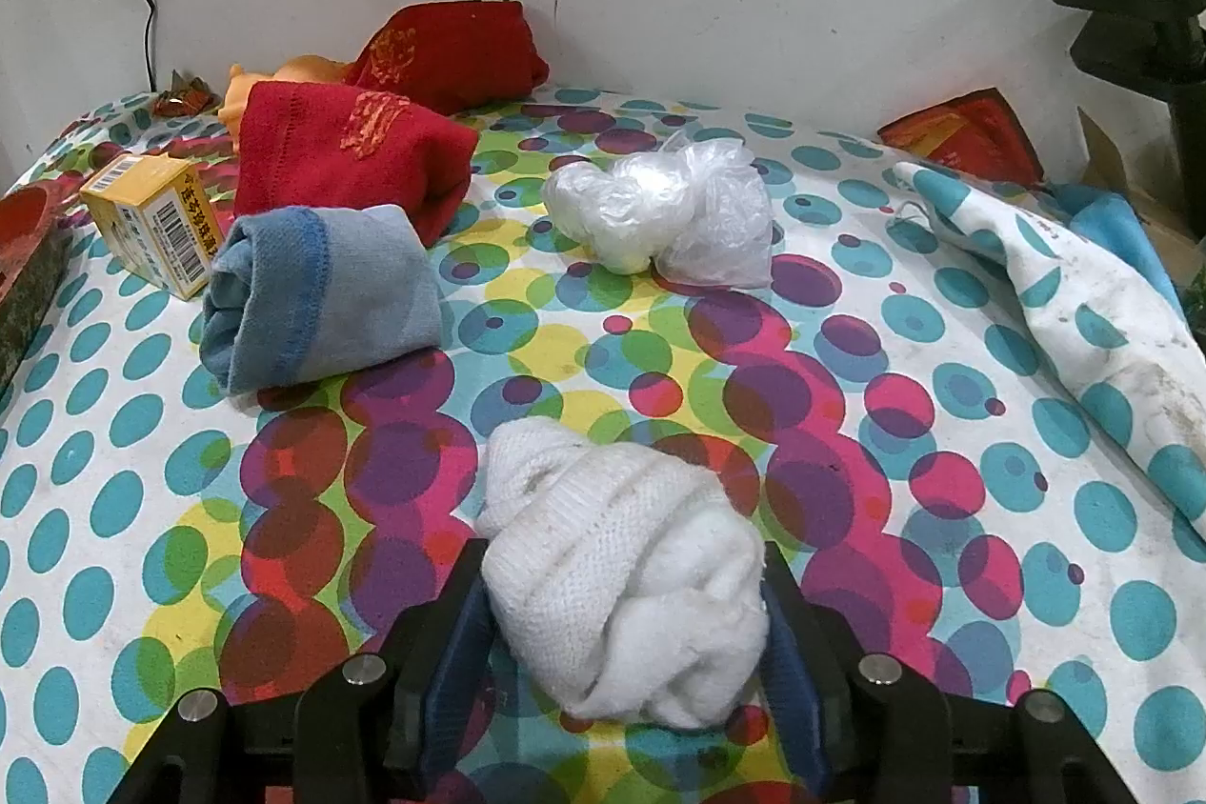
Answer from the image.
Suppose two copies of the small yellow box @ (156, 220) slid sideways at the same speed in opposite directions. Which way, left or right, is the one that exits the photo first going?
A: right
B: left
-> B
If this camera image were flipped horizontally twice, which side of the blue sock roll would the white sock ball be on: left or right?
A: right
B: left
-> A
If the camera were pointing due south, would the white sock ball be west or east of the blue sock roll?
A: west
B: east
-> A
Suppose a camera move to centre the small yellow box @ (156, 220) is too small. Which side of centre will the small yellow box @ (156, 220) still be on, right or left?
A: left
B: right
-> A
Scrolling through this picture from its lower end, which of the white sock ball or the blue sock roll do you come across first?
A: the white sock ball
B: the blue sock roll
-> A
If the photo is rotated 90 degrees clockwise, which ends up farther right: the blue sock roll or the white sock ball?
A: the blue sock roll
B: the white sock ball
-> A
